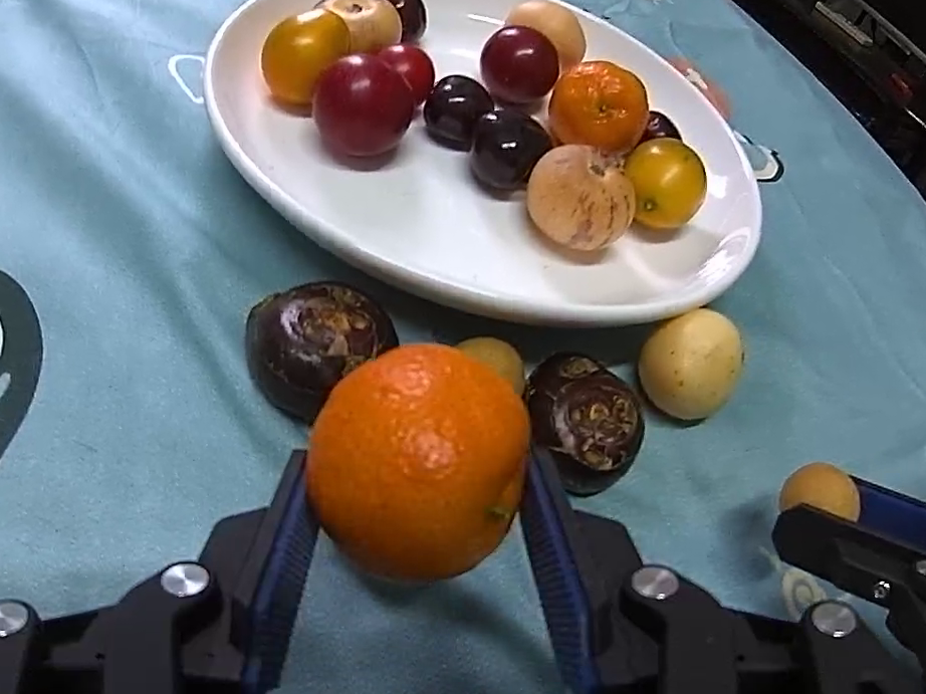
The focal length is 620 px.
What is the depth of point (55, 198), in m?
0.209
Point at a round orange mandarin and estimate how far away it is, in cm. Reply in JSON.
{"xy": [419, 461], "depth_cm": 9.7}
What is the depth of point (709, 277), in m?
0.215
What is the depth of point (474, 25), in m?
0.332
